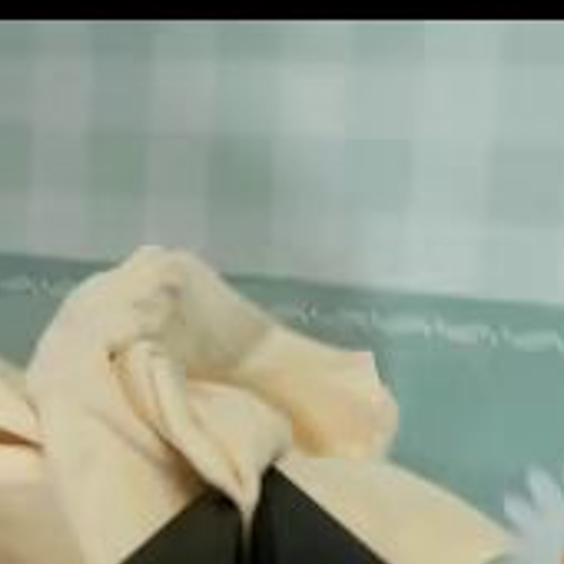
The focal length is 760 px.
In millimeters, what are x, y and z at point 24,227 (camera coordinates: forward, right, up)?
(487, -165, 35)

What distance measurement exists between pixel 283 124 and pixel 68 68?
0.466ft

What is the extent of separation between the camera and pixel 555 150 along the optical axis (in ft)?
1.376

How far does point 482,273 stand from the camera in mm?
426

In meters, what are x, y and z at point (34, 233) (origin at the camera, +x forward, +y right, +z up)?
(0.485, -0.159, 0.031)

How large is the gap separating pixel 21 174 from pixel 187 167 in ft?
0.366

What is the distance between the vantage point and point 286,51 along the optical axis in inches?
17.67

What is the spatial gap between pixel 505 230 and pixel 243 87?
17.0cm

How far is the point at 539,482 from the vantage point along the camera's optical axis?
417 mm

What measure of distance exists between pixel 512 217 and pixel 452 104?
7.0cm

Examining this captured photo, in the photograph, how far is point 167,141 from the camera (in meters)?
0.465

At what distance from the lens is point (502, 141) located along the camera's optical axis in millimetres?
425

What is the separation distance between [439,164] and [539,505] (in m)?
0.196

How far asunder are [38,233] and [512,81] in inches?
11.62

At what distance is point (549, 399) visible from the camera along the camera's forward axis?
0.417 meters

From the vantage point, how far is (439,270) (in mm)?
431

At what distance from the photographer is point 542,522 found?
417 mm

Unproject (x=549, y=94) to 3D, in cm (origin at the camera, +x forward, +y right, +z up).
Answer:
(42.0, 14.1, 9.8)
